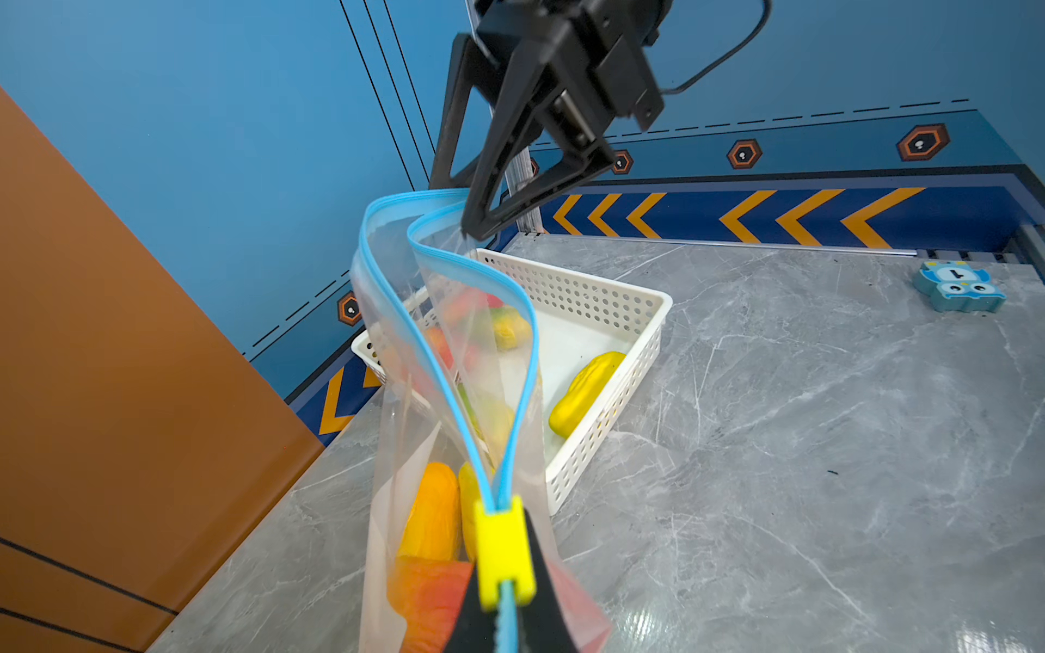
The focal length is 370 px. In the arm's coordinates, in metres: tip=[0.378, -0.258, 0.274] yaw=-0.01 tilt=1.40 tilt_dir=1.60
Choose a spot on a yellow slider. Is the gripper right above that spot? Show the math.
Yellow slider: pixel (504, 556)
Where the gripper would land: (512, 527)
Gap right in the image ≈ 0.002 m
Gap up in the image ≈ -0.013 m
Image right, in the arm's axes = (cos(yaw), sin(yaw)) = (cos(-0.01), sin(-0.01)) = (1.000, -0.010)
Image up, in the arm's axes = (-sin(yaw), cos(yaw)) = (0.010, 1.000)
Move = gap right × image right + gap up × image up = 0.002 × (1.000, -0.010) + (-0.013) × (0.010, 1.000) = (0.002, -0.013) m
Target = tip + move = (0.378, -0.258) + (0.002, -0.013) = (0.380, -0.271) m
Length of the move = √(0.002² + (-0.013)²) = 0.013 m
Lined up (within 0.02 m)? 0.013 < 0.02, so yes
